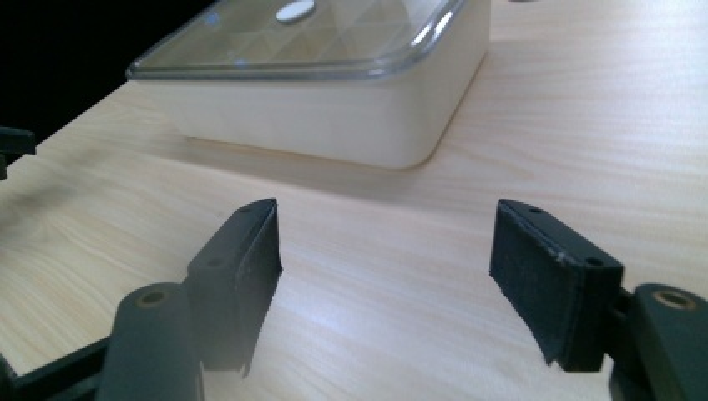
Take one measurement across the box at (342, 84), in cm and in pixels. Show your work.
Actual span: about 28.0 cm
Edges: (139, 84), (466, 84)
Span in pixels = 466 - 139 = 327 px
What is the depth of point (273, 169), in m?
0.298
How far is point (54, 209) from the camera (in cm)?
36.2
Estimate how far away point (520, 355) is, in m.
0.157
